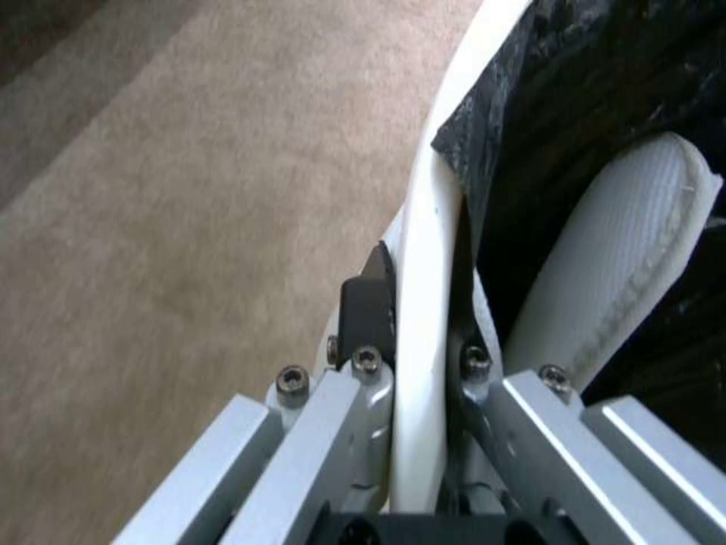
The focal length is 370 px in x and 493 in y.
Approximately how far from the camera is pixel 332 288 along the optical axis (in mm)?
519

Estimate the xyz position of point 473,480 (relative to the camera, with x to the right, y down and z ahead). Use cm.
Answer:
(2.7, 3.7, 8.9)

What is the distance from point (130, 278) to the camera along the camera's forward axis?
18.22 inches

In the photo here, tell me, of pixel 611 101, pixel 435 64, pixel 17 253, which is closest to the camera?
pixel 611 101

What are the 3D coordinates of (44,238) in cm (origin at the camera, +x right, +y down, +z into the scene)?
(-39.5, -3.2, 45.9)

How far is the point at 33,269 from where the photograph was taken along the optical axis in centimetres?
44.2

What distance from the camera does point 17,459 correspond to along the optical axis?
36.8 centimetres

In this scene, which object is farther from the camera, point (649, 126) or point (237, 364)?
point (237, 364)

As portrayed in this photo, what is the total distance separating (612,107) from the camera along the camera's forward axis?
0.161 meters

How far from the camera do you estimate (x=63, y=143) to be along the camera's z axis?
0.517m

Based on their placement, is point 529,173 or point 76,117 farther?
point 76,117

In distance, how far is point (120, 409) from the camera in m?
0.404

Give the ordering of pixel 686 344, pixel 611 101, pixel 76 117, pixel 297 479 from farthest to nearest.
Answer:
pixel 76 117 → pixel 686 344 → pixel 611 101 → pixel 297 479

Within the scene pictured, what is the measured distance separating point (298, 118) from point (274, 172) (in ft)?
0.341

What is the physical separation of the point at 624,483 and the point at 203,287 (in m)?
0.486

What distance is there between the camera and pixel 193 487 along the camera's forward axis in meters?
0.063

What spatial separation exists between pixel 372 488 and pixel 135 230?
507 mm

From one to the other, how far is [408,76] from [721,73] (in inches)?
25.36

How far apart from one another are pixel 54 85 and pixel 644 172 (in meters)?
0.725

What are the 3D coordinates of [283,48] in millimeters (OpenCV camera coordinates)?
(-147, -318, 698)

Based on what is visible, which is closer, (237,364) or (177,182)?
(237,364)

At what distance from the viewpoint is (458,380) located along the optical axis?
0.090 meters
